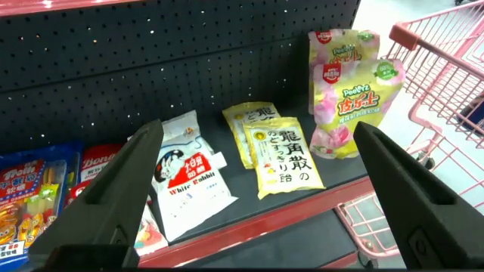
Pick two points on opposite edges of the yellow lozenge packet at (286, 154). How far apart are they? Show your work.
True span ≈ 12.1 cm
Edges: (253, 162), (309, 150)
Span in pixels = √((309 - 253)² + (162 - 150)²) = 57 px
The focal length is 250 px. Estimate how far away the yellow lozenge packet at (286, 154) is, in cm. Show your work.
Depth = focal length · true span / span in pixels = 250 · 12.1 / 57 = 53.1 cm
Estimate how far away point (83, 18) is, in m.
0.391
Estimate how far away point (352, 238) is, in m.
0.802
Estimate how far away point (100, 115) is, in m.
0.512
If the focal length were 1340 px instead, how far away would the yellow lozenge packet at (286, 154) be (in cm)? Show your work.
Depth = focal length · true span / span in pixels = 1340 · 12.1 / 57 = 284.5 cm
